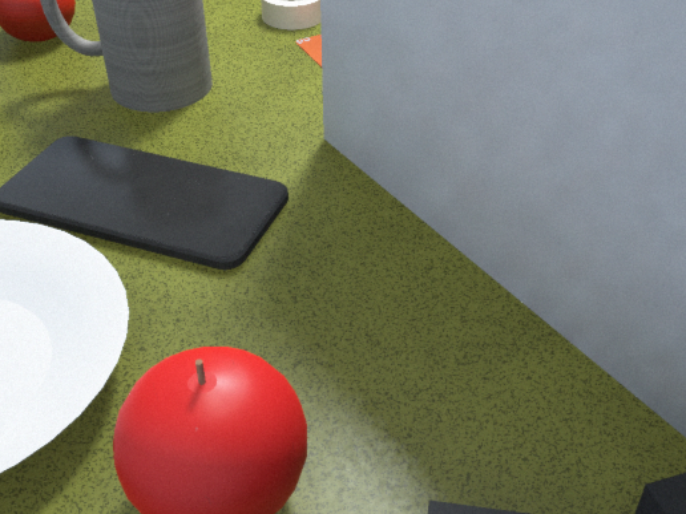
Query: The mug seen at (138, 15) — depth?
Result: 20 in
Query: Find the depth of the spot at pixel (586, 288).
Result: 15 in
Query: The spot at pixel (682, 77) or the spot at pixel (404, 181): which one is nearer the camera?
Result: The spot at pixel (682, 77)
Query: How far does the phone seen at (145, 201) lie from the point of view of this shot?
Result: 18 in
Query: Hey, which is nearer the camera, the spot at pixel (379, 41) or the spot at pixel (31, 417)?
Result: The spot at pixel (31, 417)
Query: What distance separates the spot at pixel (166, 195) from the camera?
Result: 19 in
Query: depth of the spot at pixel (442, 109)
Result: 16 in
Query: How far is the spot at pixel (682, 77) away from the phone seen at (145, 201)?
Result: 11 in
